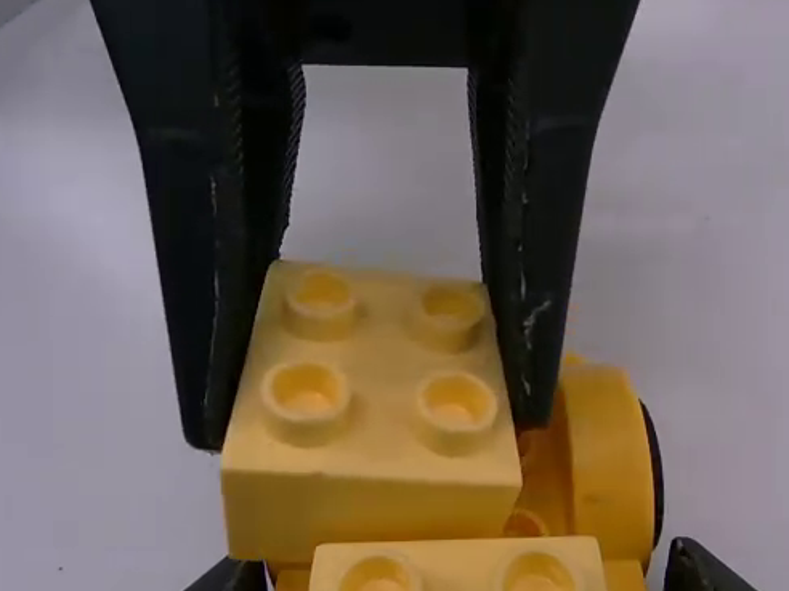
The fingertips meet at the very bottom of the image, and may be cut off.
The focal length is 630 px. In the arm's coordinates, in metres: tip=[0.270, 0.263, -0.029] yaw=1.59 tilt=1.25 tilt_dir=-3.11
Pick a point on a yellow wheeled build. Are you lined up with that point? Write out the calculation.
Yellow wheeled build: pixel (611, 455)
Where the gripper would land, going straight down: (469, 578)
Gap right in the image: about 0.021 m
Gap up in the image: about 0.010 m
Image right, in the arm's axes = (cos(yaw), sin(yaw)) = (cos(1.59), sin(1.59)) = (-0.019, 1.000)
Image up, in the arm's axes = (-sin(yaw), cos(yaw)) = (-1.000, -0.019)
Move = gap right * image right + gap up * image up = 0.021 * (-0.019, 1.000) + 0.010 * (-1.000, -0.019) = (-0.010, 0.021) m
Target = tip + move = (0.270, 0.263) + (-0.010, 0.021) = (0.260, 0.284) m
Length of the move = sqrt((-0.010)^2 + 0.021^2) = 0.023 m
Lined up (within 0.02 m)? 0.023 >= 0.02, so no
